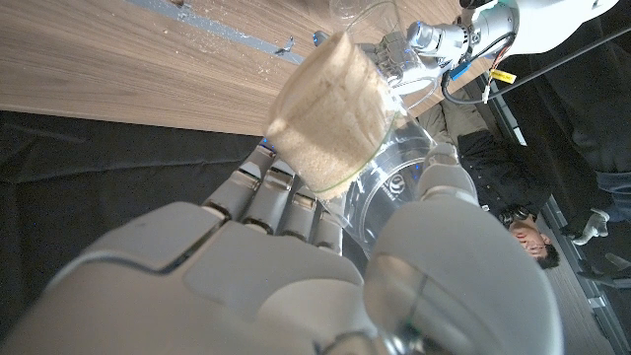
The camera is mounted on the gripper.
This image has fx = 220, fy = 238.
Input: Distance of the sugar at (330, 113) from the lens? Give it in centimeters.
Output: 9.7 centimeters
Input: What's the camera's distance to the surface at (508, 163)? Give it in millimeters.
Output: 1399 millimeters
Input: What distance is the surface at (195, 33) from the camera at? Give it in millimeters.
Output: 334 millimeters
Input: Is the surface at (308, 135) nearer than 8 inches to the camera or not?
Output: yes
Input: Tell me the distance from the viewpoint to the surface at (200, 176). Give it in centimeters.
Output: 51.4 centimeters
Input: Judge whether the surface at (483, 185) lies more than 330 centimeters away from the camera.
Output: no
